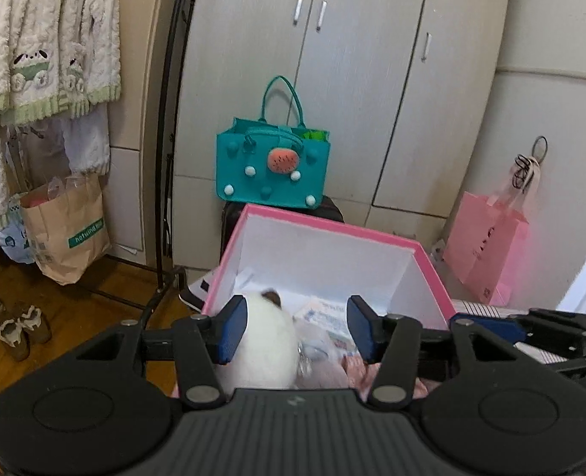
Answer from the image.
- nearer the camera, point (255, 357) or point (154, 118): point (255, 357)
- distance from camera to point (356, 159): 1036 millimetres
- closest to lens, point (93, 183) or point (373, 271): point (373, 271)
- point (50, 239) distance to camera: 822 millimetres
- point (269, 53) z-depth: 839 millimetres
